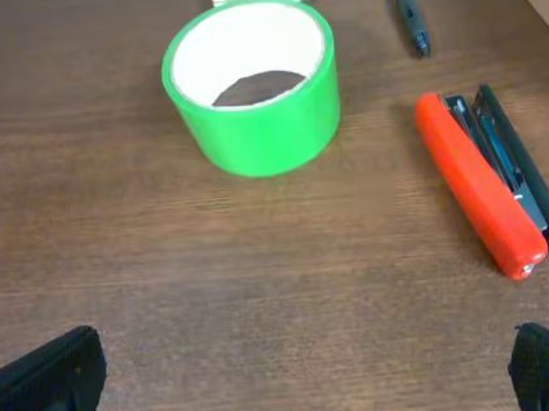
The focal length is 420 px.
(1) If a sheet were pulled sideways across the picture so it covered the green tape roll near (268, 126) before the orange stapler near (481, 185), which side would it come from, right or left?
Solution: left
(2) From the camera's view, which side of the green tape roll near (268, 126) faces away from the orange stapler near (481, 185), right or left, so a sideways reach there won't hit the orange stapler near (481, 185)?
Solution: left
